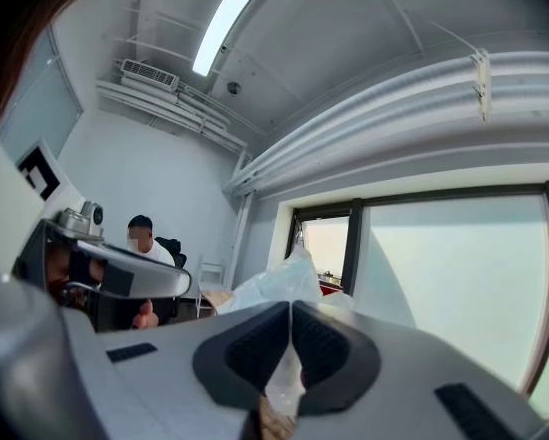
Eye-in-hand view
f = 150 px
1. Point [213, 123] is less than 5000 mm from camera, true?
Yes
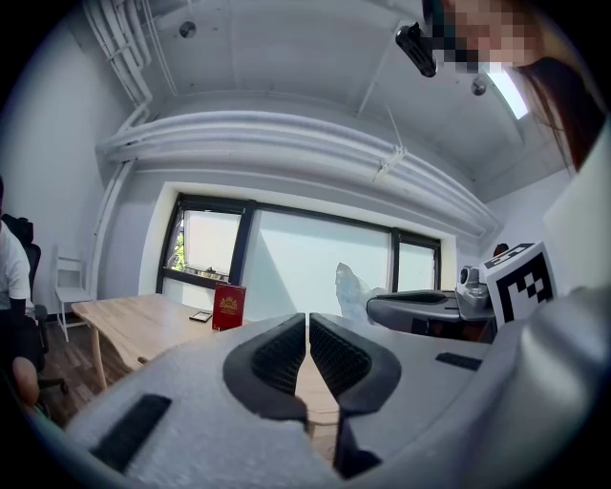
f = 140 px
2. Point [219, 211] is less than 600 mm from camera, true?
No
